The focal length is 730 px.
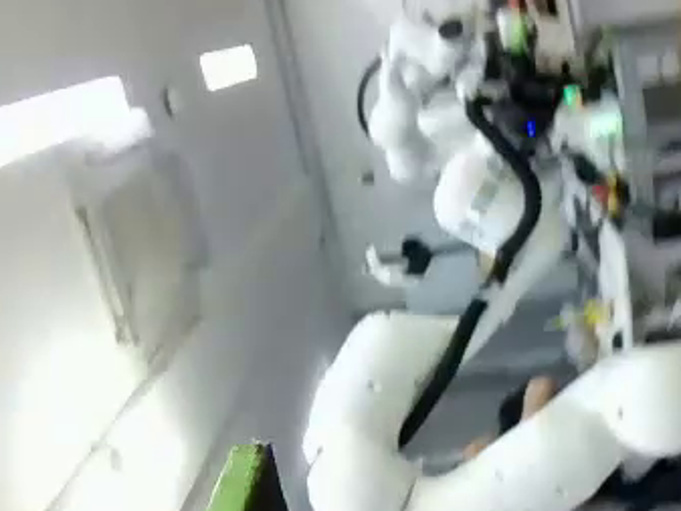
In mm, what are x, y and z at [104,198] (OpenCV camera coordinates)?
(-925, -219, 2780)

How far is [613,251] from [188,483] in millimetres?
1941

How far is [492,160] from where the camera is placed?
2.968ft

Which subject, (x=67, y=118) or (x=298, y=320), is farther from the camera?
(x=298, y=320)

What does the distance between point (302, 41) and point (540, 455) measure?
5461 mm

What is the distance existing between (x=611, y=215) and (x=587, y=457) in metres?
1.633

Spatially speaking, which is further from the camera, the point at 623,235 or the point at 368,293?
the point at 368,293

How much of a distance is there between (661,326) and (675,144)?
1.944ft

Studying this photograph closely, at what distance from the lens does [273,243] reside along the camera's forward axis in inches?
185.80

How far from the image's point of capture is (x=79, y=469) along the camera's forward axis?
228.1cm

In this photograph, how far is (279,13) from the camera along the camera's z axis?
18.744 feet

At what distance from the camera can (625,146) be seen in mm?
2001

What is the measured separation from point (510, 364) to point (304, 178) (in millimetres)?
2153

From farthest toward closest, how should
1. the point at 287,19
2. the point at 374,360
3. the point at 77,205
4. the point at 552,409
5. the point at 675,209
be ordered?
the point at 287,19 → the point at 77,205 → the point at 675,209 → the point at 374,360 → the point at 552,409

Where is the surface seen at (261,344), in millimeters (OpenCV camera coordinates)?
(-454, 502, 4177)

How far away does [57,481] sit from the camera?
84.79 inches

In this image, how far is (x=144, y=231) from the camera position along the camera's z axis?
10.077 feet

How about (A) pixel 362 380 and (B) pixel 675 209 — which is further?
(B) pixel 675 209

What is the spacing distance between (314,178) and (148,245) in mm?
3074

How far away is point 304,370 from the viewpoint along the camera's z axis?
15.976 ft

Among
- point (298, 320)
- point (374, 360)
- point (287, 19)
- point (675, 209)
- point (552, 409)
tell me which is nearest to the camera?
point (552, 409)

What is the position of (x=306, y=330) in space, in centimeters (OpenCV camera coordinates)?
(-24.2, 51.4, 509.1)

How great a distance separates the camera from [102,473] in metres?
2.391
